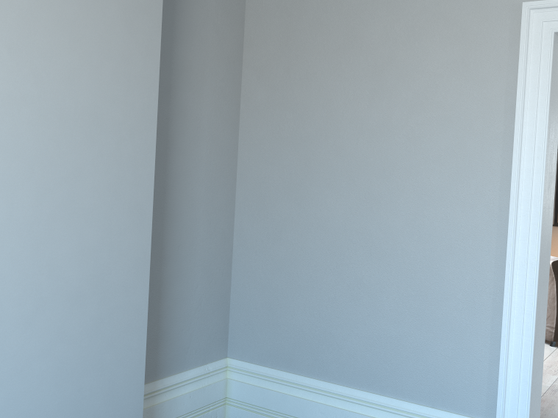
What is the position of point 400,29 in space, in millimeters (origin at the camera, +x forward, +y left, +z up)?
(3103, -585, 868)

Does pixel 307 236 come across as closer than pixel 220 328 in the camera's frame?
Yes

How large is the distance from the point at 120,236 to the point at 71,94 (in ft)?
1.94

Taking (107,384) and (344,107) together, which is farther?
(344,107)

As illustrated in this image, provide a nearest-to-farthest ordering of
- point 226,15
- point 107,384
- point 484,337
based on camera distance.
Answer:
point 107,384 < point 484,337 < point 226,15

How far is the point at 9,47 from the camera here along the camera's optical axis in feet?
7.14

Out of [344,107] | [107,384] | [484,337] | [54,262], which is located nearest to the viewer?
[54,262]

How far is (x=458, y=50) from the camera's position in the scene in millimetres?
2945

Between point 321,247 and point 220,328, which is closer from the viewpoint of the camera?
point 321,247

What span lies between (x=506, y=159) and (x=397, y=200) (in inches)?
21.8

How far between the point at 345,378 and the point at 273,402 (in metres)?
0.45

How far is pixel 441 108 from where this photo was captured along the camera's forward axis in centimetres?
299

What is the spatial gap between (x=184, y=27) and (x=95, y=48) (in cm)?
87

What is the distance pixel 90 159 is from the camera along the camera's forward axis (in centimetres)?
248

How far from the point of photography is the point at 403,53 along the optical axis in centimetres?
310

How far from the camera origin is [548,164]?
278 centimetres

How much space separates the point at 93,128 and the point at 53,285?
599 mm

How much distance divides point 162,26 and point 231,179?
0.93 metres

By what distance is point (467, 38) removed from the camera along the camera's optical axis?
2.92 metres

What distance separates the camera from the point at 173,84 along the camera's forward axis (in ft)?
10.5

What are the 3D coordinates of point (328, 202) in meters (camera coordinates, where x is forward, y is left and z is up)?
(3.34, -0.25, 0.03)

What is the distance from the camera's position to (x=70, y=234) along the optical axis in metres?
2.43

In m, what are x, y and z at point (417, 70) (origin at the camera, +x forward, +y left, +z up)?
(3.06, -0.66, 0.66)
